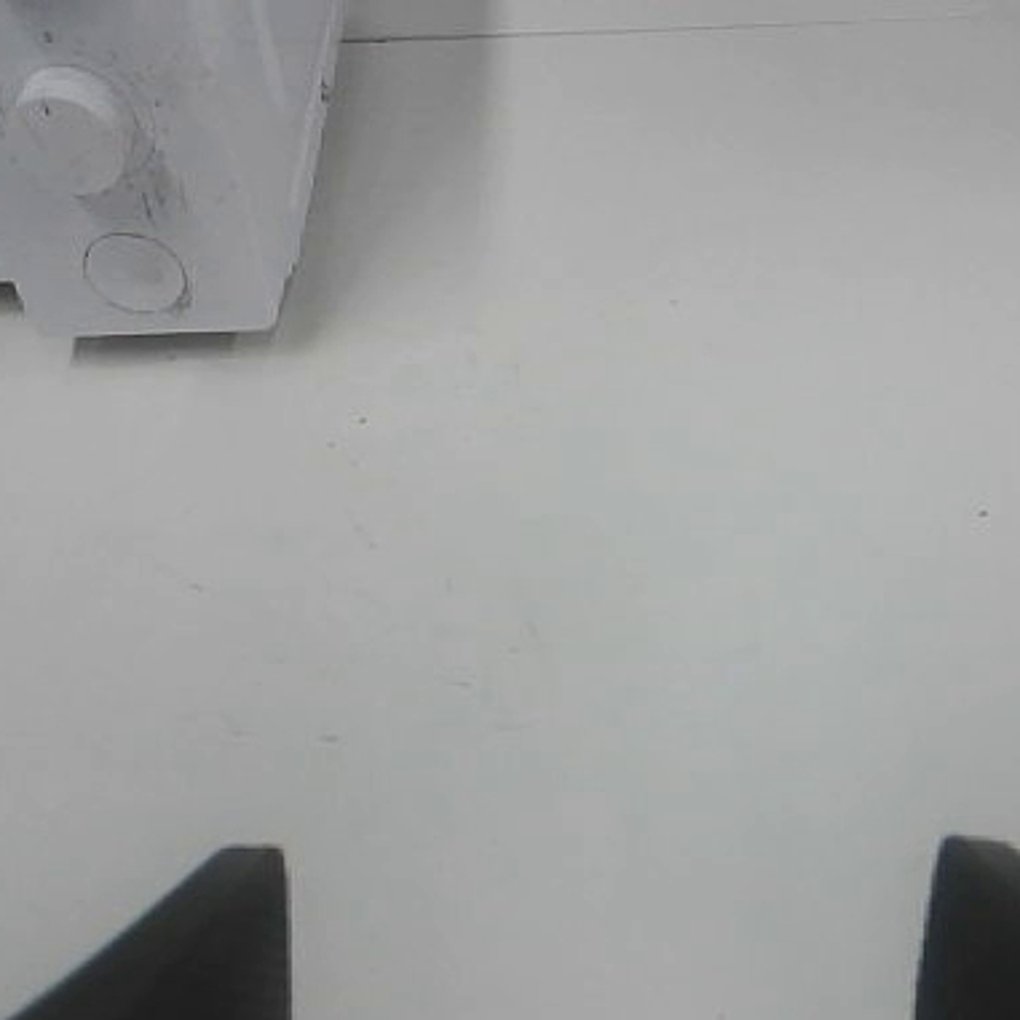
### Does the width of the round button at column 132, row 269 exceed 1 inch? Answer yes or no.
yes

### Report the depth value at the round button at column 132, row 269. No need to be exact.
~19 inches

